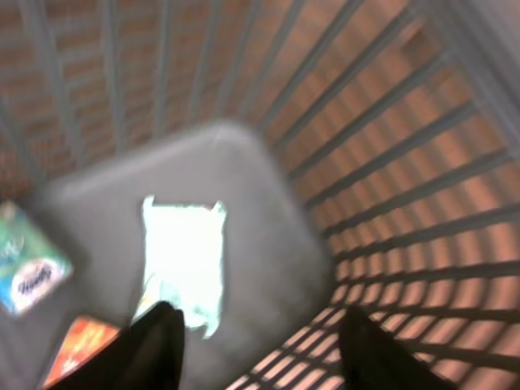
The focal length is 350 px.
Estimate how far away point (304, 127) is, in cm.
33.4
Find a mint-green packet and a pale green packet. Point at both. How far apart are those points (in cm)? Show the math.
Mint-green packet: pixel (2, 247), depth: about 26.5 cm
Pale green packet: pixel (183, 271), depth: about 33.2 cm
Gap in the image plane: about 12.8 cm
Depth gap = 33.2 - 26.5 = 6.7 cm
Total distance = sqrt(gap in the image plane^2 + depth gap^2) = sqrt(12.8^2 + 6.7^2) = 14.4 cm
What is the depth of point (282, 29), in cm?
28.1
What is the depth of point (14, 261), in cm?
26.6
